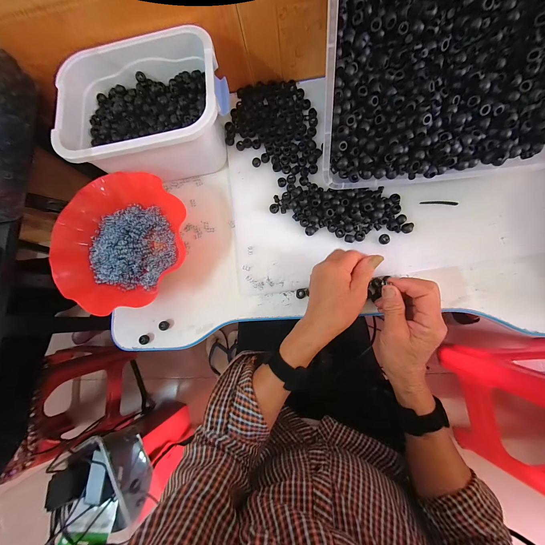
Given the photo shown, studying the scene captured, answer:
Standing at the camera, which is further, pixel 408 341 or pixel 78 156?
pixel 78 156

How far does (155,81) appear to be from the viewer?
408 mm

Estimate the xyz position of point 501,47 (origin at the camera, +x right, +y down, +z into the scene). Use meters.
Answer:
(0.274, -0.269, 0.284)

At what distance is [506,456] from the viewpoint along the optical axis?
653mm

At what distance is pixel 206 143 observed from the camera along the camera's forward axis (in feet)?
1.20

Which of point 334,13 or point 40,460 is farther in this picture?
point 40,460

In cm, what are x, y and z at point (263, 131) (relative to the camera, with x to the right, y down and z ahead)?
(-1.6, -24.9, 41.9)

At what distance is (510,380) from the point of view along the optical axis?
61.3cm

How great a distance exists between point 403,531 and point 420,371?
173 millimetres

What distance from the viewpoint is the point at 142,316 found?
0.41 metres

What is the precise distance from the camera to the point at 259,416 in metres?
0.29

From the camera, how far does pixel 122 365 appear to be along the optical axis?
99.8 centimetres

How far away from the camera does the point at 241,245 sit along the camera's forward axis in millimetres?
399

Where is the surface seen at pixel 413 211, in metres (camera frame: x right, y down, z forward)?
(0.218, -0.094, 0.366)

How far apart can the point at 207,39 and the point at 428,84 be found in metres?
0.31

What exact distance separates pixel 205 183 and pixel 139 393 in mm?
1034

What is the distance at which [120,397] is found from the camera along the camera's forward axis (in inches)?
37.99

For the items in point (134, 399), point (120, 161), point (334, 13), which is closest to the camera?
point (334, 13)

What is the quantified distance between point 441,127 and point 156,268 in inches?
18.22

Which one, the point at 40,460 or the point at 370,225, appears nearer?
the point at 370,225

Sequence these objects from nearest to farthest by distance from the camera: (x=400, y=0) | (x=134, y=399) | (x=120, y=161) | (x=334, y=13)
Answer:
(x=334, y=13)
(x=400, y=0)
(x=120, y=161)
(x=134, y=399)

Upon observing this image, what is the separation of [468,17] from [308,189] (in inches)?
10.30

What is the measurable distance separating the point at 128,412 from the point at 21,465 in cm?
36.3
